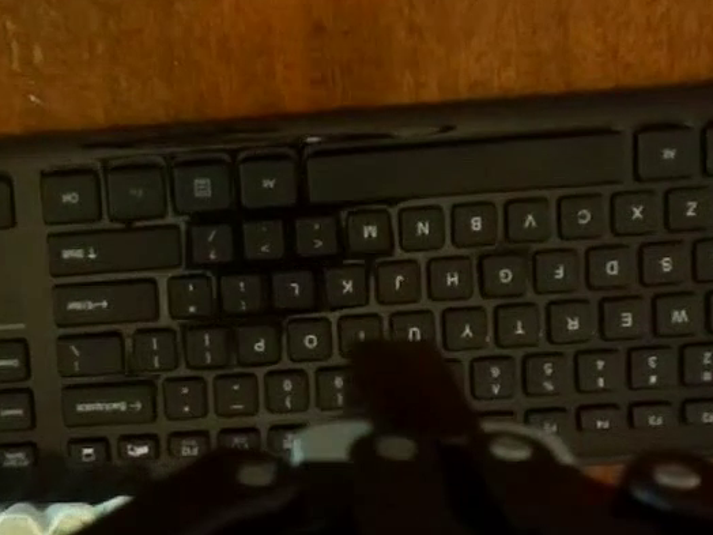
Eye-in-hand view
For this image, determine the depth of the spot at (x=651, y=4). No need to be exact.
Somewhere near 15 inches.
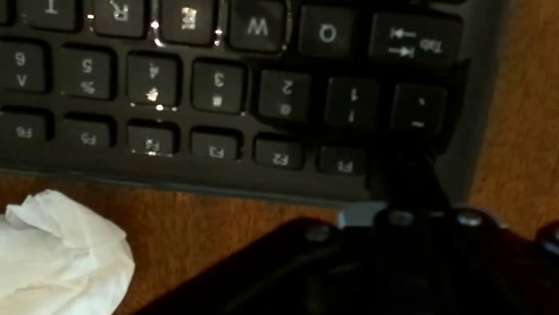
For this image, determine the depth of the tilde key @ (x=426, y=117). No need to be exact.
Somewhere near 7 inches.
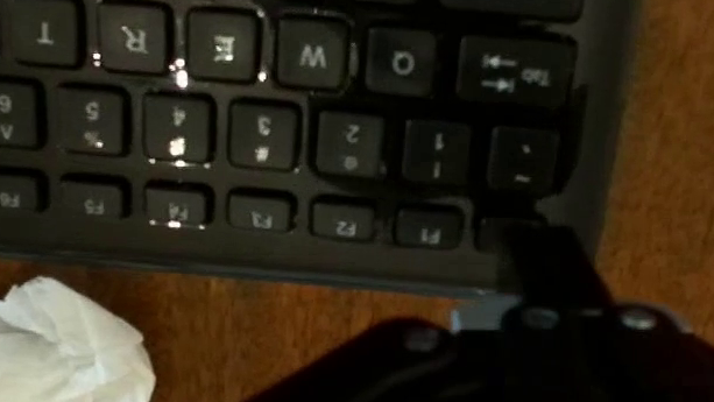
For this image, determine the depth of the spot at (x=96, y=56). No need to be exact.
Somewhere near 7 inches.
